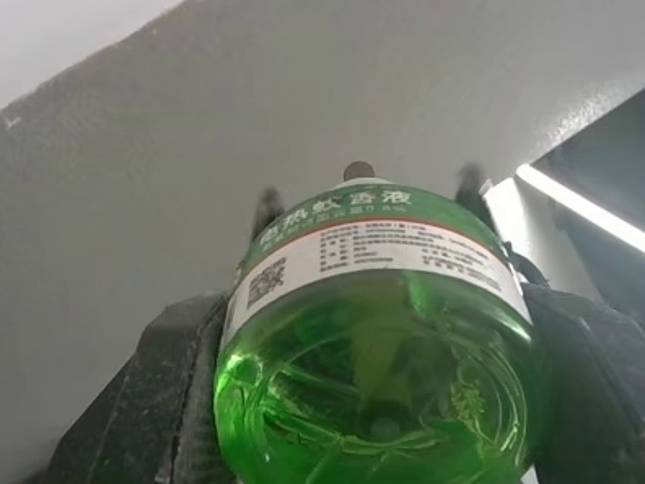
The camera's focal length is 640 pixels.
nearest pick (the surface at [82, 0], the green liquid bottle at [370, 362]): the green liquid bottle at [370, 362]
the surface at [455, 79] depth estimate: 79 centimeters
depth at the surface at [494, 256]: 8 centimeters
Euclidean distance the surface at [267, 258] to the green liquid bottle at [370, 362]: 2 centimeters
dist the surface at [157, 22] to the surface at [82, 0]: 15 centimeters
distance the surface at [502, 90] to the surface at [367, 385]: 80 centimeters
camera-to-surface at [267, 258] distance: 8 centimeters
